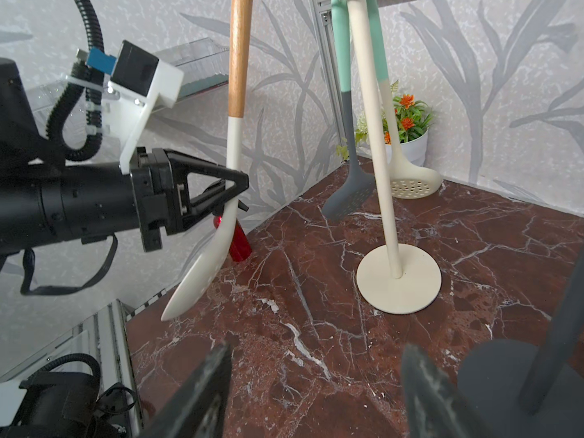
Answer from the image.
[request] offset fingertips→the cream rack at (376, 121), gripper frame, all three axes
Give it in meters. Count right and up and forward as positive.
[reply] (+0.073, +0.016, +0.277)
[request] Does the skimmer at (238, 57) lie on the left-hand or right-hand side of the gripper?
[reply] left
[request] My camera shows the skimmer at (238, 57); should I move up or down in this frame to point straight at it?
[reply] up
